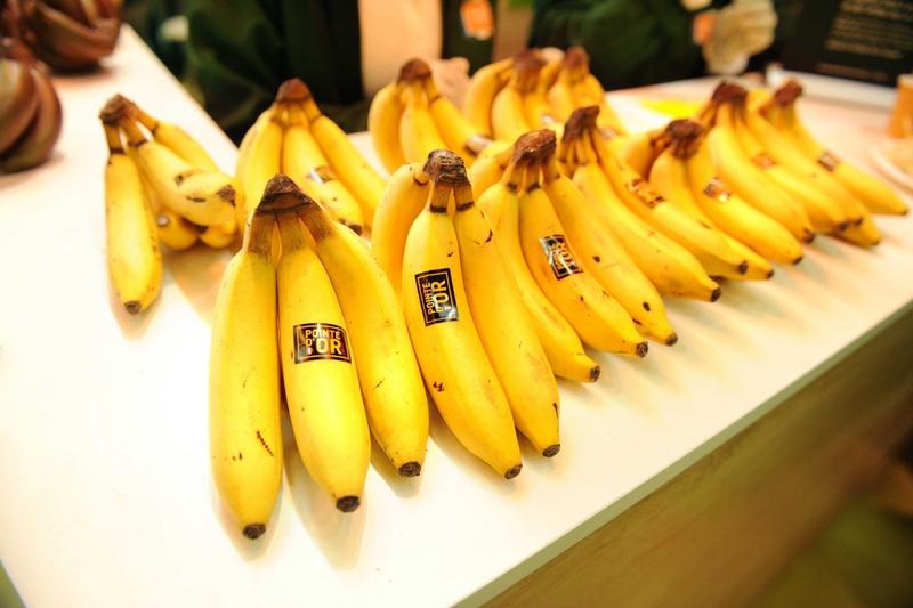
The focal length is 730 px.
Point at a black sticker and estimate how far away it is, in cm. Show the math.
Location: (321, 342)
Endpoints: (295, 340), (348, 346)
Apparent size = sqrt((348 - 295)^2 + (346 - 340)^2) = 53 px
Real size: about 2.8 cm
Depth = focal length * real size / apparent size = 730 * 2.8 / 53 = 38.6 cm
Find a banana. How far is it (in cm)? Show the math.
Location: (245, 383)
Endpoints: (245, 534), (255, 212)
Apparent size = sqrt((255 - 245)^2 + (534 - 212)^2) = 322 px
Real size: about 16.6 cm
Depth = focal length * real size / apparent size = 730 * 16.6 / 322 = 37.6 cm
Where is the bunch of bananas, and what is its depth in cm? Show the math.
Location: (312, 359)
Endpoints: (264, 531), (288, 178)
Apparent size = sqrt((288 - 264)^2 + (531 - 178)^2) = 354 px
Real size: about 18.7 cm
Depth = focal length * real size / apparent size = 730 * 18.7 / 354 = 38.6 cm
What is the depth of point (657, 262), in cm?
51.1
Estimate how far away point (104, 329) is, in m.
0.470
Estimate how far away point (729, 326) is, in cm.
53.7
